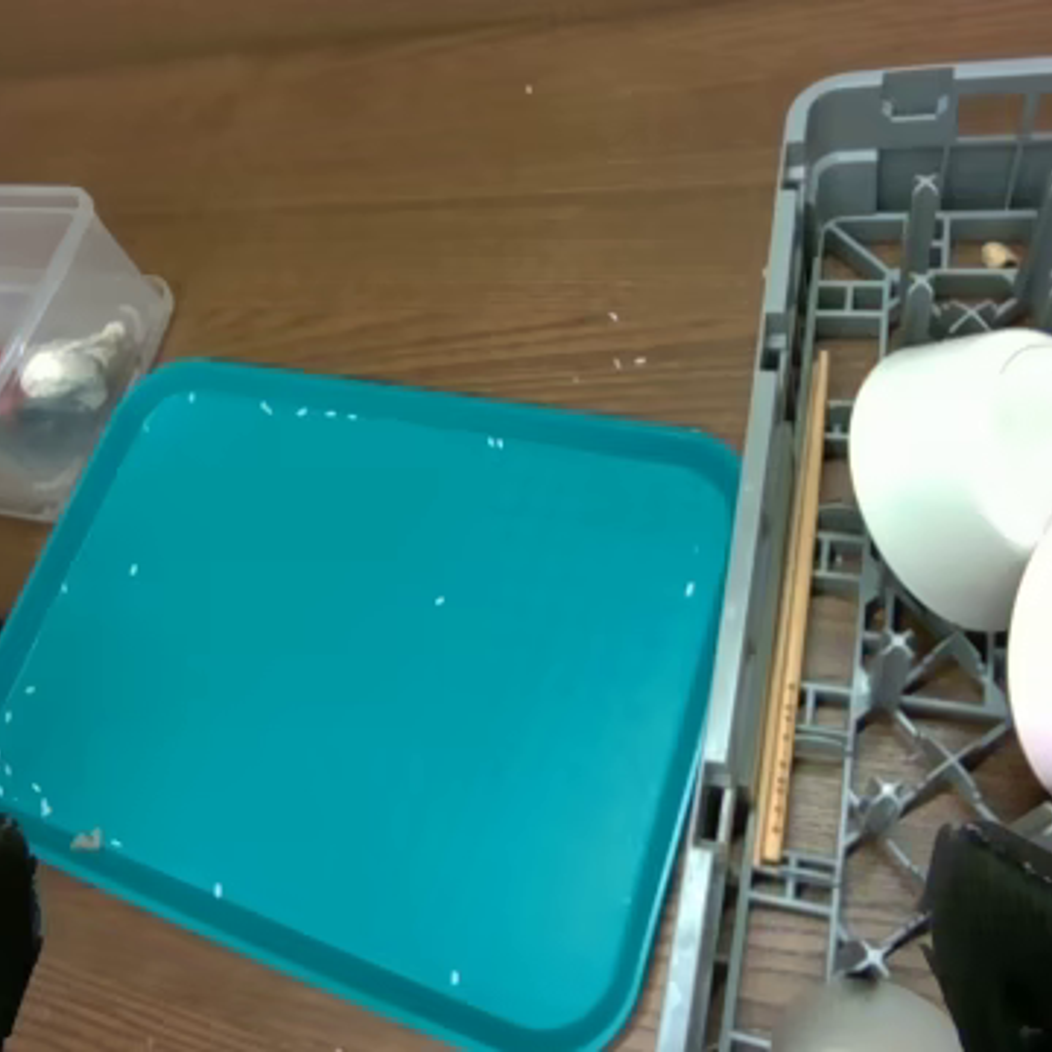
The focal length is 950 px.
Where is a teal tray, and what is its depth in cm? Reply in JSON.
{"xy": [346, 682], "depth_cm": 49.5}
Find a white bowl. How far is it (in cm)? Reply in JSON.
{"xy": [995, 436], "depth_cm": 32.4}
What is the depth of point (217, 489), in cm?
57.8
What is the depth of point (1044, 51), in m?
0.531
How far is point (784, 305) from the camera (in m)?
0.397
